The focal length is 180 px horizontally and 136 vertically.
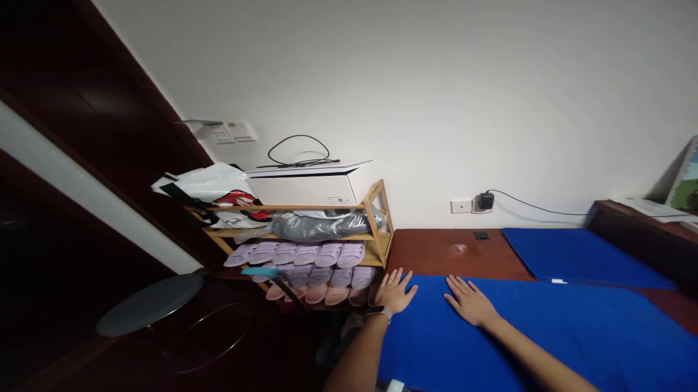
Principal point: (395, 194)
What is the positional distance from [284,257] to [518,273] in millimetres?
906

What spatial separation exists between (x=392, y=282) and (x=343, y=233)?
263mm

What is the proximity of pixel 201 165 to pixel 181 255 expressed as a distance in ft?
4.01

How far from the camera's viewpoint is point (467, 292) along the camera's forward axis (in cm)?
50.5

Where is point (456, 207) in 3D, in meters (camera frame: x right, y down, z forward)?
(0.262, 0.073, 0.756)

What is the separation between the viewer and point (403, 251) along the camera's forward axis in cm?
71.7

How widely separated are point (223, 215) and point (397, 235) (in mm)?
709

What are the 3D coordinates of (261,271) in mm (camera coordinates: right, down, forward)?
(-440, 334, 575)

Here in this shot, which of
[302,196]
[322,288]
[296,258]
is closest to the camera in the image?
[302,196]

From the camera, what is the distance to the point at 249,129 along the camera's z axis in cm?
65.7

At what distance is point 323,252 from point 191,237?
1390 millimetres

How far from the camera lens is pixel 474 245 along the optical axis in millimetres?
730

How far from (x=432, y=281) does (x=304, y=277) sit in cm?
60.7

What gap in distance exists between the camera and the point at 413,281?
567mm

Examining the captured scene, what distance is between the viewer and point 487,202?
27.14 inches

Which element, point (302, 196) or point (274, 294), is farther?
point (274, 294)

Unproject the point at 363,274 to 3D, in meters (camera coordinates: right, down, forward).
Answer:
(-0.147, 0.483, 0.794)

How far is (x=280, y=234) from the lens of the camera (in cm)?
60.6

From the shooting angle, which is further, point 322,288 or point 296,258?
point 322,288

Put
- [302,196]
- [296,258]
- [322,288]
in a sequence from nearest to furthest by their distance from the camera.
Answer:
[302,196], [296,258], [322,288]

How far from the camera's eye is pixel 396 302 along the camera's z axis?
0.49 metres

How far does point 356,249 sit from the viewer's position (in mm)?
716
